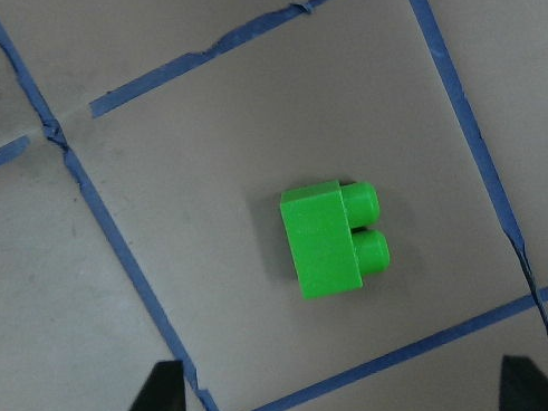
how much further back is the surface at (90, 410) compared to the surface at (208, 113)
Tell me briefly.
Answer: Looks like 6.2 cm.
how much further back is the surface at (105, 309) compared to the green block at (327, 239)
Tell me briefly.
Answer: Looks like 5.7 cm.
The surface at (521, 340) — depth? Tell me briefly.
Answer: Close to 35.0 cm.
